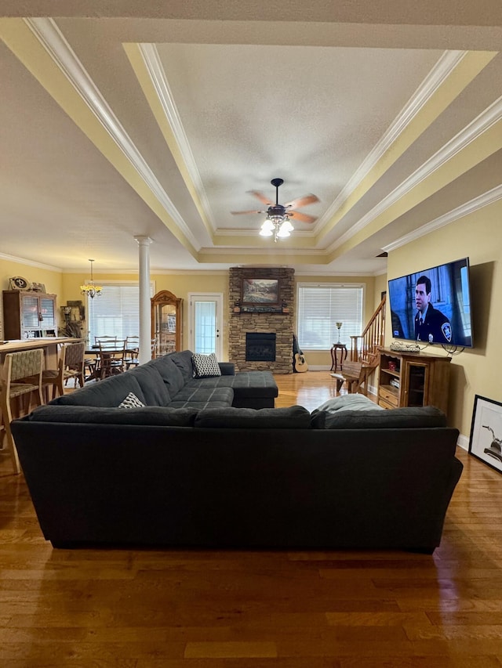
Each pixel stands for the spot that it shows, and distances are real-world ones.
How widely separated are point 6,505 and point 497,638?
9.82 feet

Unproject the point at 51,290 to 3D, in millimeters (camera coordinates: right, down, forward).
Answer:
(-5006, -1082, 7492)

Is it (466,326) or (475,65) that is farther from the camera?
(466,326)

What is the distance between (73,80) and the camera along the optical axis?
1718 millimetres

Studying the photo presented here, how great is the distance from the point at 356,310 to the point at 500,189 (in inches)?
206

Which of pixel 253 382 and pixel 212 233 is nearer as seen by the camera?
pixel 253 382

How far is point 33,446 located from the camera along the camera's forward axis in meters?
1.62

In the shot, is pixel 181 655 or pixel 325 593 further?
pixel 325 593

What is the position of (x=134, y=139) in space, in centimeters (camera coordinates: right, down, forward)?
(-94, -156, 240)

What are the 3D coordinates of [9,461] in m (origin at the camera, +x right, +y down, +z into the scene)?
(-2.32, 1.22, 2.86)

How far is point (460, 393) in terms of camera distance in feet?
11.0

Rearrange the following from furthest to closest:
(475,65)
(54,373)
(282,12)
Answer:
1. (54,373)
2. (475,65)
3. (282,12)

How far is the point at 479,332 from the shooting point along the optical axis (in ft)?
10.0

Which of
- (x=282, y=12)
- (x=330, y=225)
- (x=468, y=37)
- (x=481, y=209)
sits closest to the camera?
(x=282, y=12)

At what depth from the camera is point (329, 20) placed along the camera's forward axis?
3.88 feet

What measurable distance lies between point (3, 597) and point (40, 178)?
291 centimetres

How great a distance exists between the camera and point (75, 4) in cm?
112

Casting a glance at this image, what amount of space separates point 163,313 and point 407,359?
5.79 meters

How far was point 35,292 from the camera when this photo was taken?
6355mm

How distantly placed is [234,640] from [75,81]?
2.97 metres

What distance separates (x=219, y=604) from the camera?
4.71 ft

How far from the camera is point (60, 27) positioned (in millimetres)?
1472

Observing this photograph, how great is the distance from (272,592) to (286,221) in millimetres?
3592
